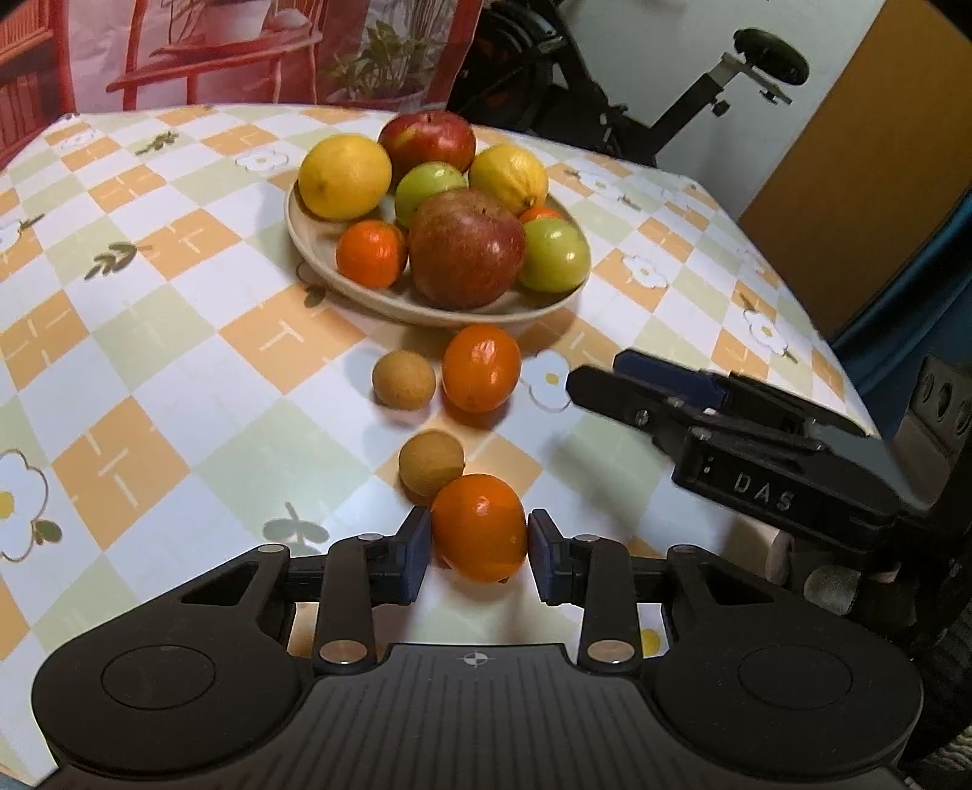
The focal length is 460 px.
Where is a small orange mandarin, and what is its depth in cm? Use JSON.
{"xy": [477, 514], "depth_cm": 14.2}
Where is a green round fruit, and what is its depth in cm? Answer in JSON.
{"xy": [558, 253], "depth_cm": 24.0}
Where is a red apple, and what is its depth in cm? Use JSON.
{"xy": [433, 135], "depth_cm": 25.9}
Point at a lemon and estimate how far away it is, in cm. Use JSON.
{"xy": [345, 174], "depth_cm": 22.7}
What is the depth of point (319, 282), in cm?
23.6
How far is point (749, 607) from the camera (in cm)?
6.4
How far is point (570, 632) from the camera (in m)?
0.174
